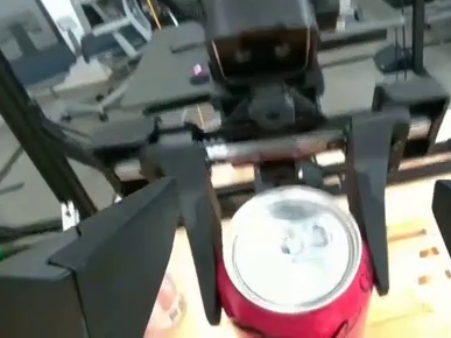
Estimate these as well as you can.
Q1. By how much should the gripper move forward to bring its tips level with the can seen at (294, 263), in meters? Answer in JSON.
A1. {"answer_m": 0.021}

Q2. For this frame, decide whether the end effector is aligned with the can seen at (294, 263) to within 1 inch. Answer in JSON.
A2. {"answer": false}

